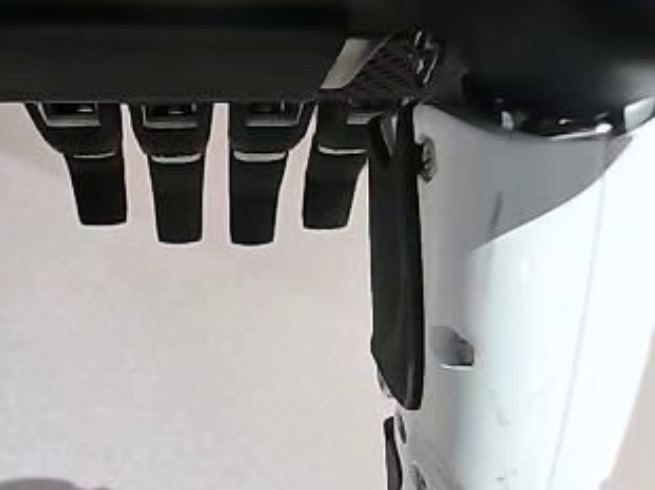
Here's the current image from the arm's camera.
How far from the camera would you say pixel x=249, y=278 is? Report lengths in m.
About 0.856 meters from the camera.
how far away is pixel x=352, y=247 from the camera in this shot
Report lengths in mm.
Estimated at 957 millimeters.
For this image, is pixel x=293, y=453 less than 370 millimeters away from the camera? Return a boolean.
false
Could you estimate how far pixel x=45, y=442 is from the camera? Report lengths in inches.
It's roughly 25.1 inches from the lens.
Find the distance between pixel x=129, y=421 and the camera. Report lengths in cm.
Roughly 68.7 centimeters.
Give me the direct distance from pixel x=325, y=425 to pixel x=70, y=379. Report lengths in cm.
My estimate is 29.4 centimeters.
